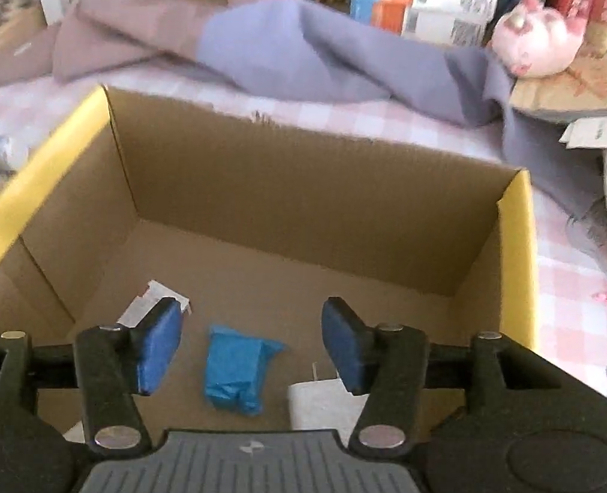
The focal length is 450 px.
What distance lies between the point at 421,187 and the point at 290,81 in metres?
0.237

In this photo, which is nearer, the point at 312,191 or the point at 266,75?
the point at 312,191

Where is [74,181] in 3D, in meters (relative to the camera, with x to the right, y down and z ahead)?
(-0.129, -0.035, 0.227)

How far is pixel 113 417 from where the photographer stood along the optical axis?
0.198 ft

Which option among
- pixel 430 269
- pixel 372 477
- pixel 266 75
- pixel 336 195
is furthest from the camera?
pixel 266 75

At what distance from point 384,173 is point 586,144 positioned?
0.742 ft

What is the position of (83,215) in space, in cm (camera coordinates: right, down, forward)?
(-13.2, -1.7, 24.7)

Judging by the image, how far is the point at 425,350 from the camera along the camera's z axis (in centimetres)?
8.9

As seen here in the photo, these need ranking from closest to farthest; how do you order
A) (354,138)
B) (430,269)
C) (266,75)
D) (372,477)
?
(372,477) < (354,138) < (430,269) < (266,75)

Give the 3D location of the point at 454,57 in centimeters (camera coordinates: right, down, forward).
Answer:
(16.1, -18.9, 41.4)

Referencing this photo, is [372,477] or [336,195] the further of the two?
[336,195]

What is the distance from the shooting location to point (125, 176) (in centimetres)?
28.5

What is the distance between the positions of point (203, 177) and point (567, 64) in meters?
0.386

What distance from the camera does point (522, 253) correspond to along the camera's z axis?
0.181m

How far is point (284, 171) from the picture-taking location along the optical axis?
24.3 cm

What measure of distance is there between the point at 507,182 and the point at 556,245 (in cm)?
16.8

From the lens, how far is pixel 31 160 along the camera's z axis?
192mm

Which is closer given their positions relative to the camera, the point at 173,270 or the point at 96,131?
the point at 96,131

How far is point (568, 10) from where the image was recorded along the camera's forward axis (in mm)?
390

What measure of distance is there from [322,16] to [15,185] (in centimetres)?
34.0

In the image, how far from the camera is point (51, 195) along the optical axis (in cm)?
21.0

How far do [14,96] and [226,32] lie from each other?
10.49 inches

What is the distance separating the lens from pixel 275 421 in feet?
0.800
